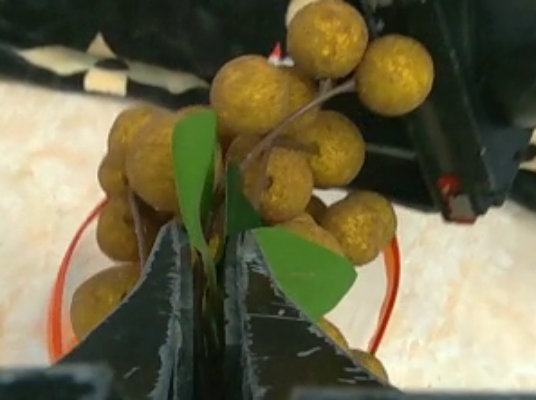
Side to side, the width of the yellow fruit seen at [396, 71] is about 2.1 centimetres.
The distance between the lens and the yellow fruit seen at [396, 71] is 19.5 centimetres.
